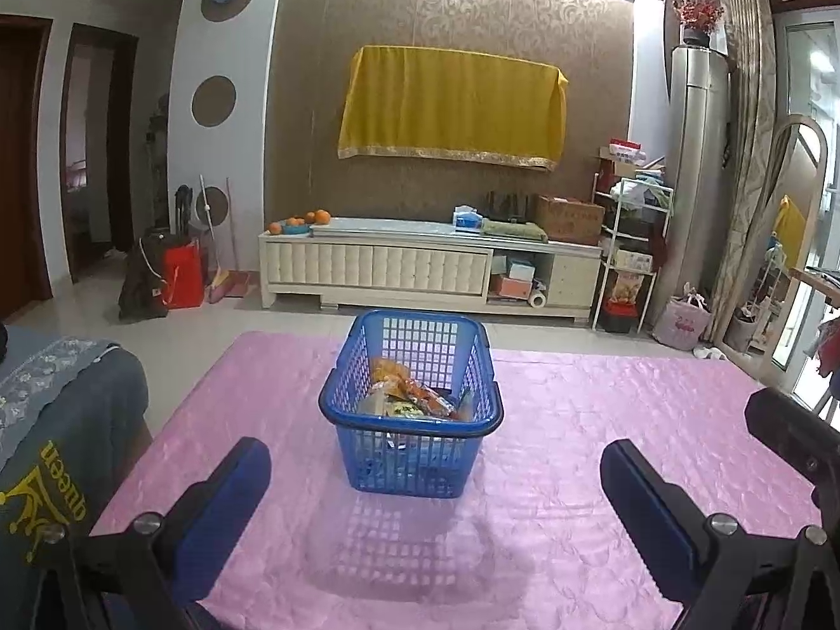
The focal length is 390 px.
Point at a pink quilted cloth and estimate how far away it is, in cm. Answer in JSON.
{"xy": [618, 408], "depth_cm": 58.1}
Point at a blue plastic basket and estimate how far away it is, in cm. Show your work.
Location: (411, 446)
Edges: (319, 395), (504, 411)
Size in the image = √((504 − 319)² + (411 − 395)²) = 186 px
Real size ≈ 17.4 cm
Depth = focal length × real size ÷ size in the image = 390 × 17.4 ÷ 186 = 36.5 cm
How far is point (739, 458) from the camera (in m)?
0.449
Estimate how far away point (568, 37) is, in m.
1.572
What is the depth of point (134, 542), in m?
0.055
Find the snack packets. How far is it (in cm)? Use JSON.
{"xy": [408, 395], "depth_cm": 48.9}
